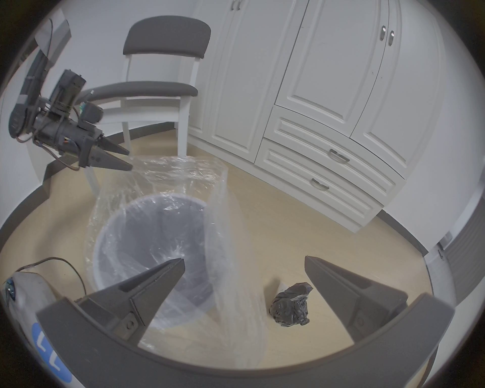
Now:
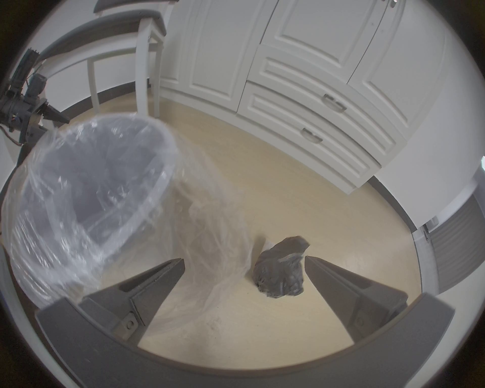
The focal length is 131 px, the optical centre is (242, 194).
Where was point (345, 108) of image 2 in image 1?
[348, 160]
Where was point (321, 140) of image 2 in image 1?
[328, 188]
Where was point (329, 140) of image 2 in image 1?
[335, 188]
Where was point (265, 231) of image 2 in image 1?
[279, 274]
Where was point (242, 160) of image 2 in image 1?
[259, 210]
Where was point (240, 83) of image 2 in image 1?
[257, 139]
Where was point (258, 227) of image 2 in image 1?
[274, 271]
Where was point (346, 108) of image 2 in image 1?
[349, 159]
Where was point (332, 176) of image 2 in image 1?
[339, 218]
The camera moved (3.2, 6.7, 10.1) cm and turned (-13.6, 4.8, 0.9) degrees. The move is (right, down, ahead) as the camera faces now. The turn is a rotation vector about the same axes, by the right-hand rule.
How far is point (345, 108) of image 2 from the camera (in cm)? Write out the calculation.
Same point in image 1: (348, 160)
Lens distortion: too large to triangulate
Depth by eye ≈ 39.4 cm
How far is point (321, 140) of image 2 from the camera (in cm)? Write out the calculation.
Same point in image 1: (328, 188)
Lens distortion: too large to triangulate
Depth by eye ≈ 54.3 cm
